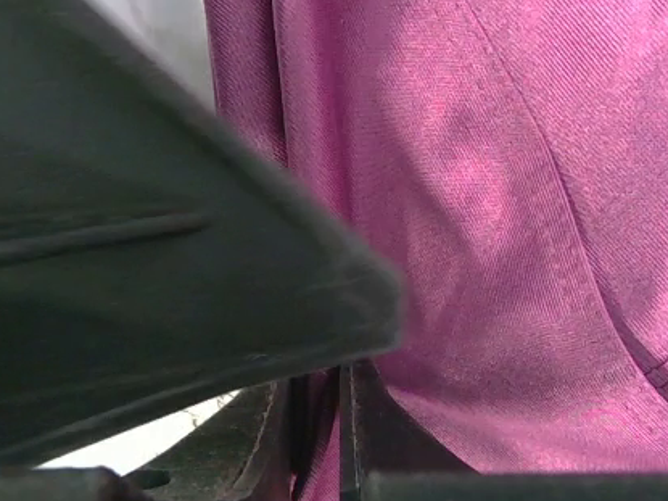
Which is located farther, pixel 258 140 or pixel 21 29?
pixel 258 140

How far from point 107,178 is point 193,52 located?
0.09m

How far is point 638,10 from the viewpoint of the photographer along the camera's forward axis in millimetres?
105

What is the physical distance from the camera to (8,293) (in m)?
0.07

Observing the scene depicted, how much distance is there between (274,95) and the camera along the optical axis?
0.13 metres

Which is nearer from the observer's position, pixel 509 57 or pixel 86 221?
pixel 86 221

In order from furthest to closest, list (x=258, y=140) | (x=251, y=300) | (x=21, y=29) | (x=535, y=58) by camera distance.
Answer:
(x=258, y=140), (x=535, y=58), (x=251, y=300), (x=21, y=29)

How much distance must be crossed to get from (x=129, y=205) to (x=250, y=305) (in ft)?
0.07

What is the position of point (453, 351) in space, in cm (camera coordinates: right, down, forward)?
(2.5, 2.1, 13.2)

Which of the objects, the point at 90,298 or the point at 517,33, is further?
the point at 517,33

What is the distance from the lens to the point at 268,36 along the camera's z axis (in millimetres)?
131

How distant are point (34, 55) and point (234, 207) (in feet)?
0.09

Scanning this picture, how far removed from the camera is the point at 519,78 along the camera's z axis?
0.12m

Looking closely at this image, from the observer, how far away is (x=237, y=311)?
0.08m

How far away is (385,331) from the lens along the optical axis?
0.09 m

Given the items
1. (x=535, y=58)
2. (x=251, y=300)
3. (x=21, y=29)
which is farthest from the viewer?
(x=535, y=58)

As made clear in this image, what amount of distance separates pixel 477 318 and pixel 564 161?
3.5 cm

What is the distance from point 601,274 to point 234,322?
7.2cm

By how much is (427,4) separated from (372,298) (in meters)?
0.06

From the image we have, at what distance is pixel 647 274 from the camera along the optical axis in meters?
0.11

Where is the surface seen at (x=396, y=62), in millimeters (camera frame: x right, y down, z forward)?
(12, -36, 124)

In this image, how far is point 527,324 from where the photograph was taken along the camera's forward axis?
12.3 centimetres

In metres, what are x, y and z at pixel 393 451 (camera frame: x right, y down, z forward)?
(0.008, 0.026, 0.082)
